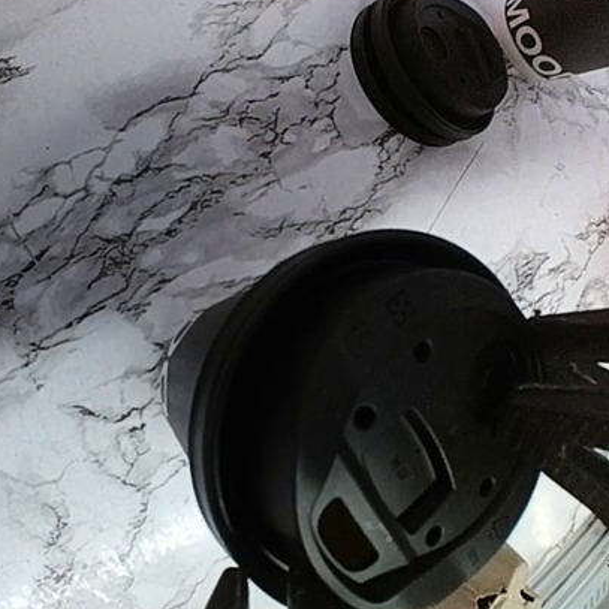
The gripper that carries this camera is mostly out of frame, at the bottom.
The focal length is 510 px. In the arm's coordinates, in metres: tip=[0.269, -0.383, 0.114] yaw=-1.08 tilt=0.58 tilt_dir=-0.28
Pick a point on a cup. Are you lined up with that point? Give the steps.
Cup: at (599, 12)
Where the gripper would land: (153, 454)
Offset right in the image ≈ 0.218 m
Offset up in the image ≈ 0.218 m
Image right, in the arm's axes = (cos(yaw), sin(yaw)) = (cos(-1.08), sin(-1.08)) = (0.471, -0.882)
Image up, in the arm's axes = (-sin(yaw), cos(yaw)) = (0.882, 0.471)
Move = offset right × image right + offset up × image up = 0.218 × (0.471, -0.882) + 0.218 × (0.882, 0.471) = (0.295, -0.090) m
New position = tip + move = (0.269, -0.383) + (0.295, -0.090) = (0.564, -0.473) m
Distance to move = √(0.295² + (-0.090)²) = 0.308 m
Lined up (within 0.02 m)? 0.308 ≥ 0.02, so no
